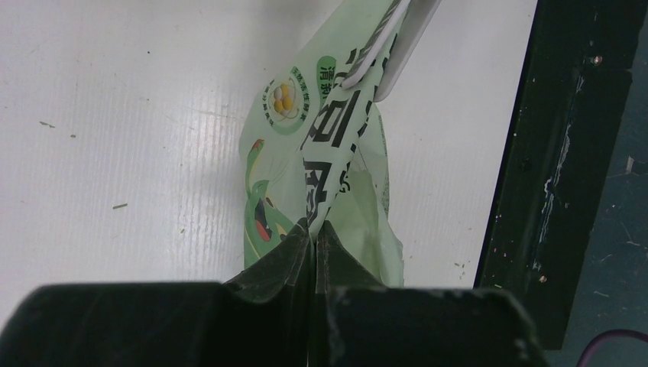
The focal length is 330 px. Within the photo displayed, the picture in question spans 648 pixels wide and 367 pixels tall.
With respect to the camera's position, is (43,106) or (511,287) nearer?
(43,106)

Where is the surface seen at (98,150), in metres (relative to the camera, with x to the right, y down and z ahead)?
(-0.178, -0.029, 0.255)

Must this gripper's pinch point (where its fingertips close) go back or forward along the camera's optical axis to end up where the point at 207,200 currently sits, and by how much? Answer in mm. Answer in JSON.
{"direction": "forward", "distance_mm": 130}

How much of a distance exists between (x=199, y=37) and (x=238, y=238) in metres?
0.168

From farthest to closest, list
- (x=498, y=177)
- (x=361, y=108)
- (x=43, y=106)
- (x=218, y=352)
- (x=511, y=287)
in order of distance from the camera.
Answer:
(x=511, y=287) > (x=498, y=177) > (x=43, y=106) > (x=361, y=108) > (x=218, y=352)

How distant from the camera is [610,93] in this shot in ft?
1.166

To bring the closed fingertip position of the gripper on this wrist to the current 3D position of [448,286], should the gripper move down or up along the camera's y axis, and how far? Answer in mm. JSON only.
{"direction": "down", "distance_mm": 88}

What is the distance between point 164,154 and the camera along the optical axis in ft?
0.873

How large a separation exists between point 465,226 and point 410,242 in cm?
6.3

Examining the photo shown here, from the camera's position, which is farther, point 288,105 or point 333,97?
point 288,105

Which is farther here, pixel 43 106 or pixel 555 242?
pixel 555 242

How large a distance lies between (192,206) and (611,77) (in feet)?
1.462

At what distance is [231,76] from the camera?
26.9cm

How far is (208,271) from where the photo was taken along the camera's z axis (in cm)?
28.8

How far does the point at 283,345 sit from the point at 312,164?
0.255 feet

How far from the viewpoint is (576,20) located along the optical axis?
334 mm

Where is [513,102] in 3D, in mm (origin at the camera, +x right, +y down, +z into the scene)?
(187, -86, 334)

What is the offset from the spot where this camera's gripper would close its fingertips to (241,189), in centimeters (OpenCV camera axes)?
(-7.0, -1.5, 13.5)

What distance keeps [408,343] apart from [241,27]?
0.936 feet

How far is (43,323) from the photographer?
3.2 centimetres

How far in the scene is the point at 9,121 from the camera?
9.40 inches

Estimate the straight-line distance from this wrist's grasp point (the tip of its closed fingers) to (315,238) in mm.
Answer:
32

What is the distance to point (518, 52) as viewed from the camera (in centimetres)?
32.7

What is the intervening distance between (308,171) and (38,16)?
0.252 meters

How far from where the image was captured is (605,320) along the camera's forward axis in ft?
1.332

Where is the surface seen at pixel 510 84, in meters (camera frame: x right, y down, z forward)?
(0.183, -0.103, 0.330)

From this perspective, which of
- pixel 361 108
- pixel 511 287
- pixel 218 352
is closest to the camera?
pixel 218 352
